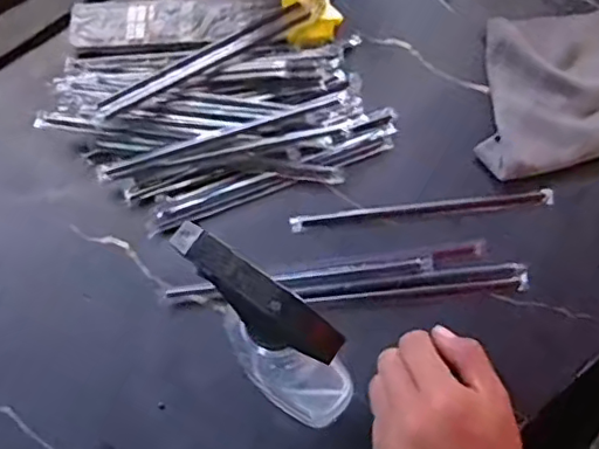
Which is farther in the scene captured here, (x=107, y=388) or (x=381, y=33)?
(x=381, y=33)

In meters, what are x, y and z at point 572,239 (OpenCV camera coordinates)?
(0.219, 0.012, 0.522)

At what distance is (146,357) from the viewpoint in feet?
1.655

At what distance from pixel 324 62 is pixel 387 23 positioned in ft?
0.274

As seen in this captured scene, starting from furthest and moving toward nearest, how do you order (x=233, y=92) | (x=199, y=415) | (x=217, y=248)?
(x=233, y=92) → (x=199, y=415) → (x=217, y=248)

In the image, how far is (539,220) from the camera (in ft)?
1.720

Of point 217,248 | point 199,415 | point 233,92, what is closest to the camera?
point 217,248

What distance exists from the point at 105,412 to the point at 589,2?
0.537m

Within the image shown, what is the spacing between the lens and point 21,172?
0.549 meters

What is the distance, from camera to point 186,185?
0.539m

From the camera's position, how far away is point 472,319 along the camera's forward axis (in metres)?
0.505

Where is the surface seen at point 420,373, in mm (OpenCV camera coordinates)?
(82, 101, 442)

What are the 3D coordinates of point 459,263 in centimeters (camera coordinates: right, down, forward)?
(12.6, 3.1, 51.3)

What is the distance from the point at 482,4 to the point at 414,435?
1.271 ft

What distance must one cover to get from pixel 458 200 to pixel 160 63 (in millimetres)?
277

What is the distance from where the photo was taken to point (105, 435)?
0.489 m

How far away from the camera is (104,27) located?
0.578 m

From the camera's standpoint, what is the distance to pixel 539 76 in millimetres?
548

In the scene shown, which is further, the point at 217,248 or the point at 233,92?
the point at 233,92

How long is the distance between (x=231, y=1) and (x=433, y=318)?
0.327 m

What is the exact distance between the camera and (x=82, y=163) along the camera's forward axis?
1.802 feet

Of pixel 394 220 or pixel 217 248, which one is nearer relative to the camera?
pixel 217 248

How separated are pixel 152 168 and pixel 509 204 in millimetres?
291
